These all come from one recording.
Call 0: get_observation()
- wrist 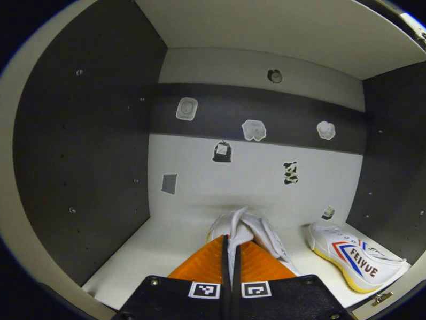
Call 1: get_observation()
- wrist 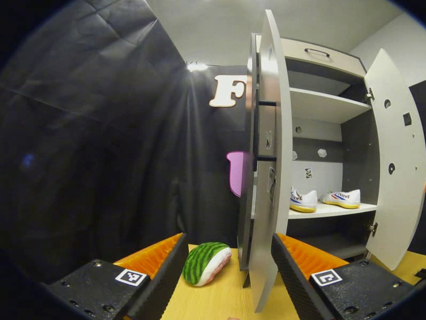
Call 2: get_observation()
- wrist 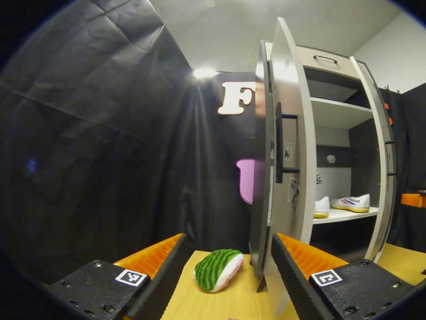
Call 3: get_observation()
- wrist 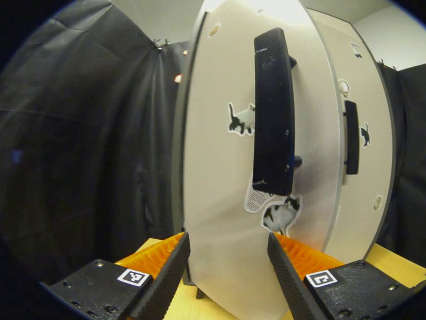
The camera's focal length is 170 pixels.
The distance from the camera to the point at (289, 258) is 8.9 centimetres.
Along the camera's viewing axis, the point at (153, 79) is 86.3 centimetres out.
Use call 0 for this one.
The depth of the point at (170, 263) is 19.9 centimetres.
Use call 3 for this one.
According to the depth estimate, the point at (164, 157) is 85.2 centimetres from the camera.
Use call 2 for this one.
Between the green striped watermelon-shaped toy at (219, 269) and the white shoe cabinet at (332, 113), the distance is 78.9 centimetres.
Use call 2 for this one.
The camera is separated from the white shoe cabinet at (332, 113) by 55.3 centimetres.
